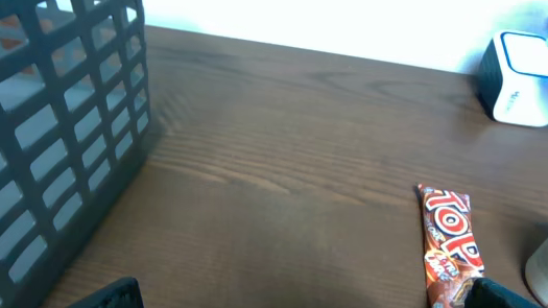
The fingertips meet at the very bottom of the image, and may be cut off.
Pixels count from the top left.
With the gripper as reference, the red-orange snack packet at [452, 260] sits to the right.
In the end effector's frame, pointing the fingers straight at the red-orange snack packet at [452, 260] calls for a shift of 12.1 cm to the right and 10.6 cm down.
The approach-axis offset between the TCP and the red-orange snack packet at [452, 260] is 14.2 cm.
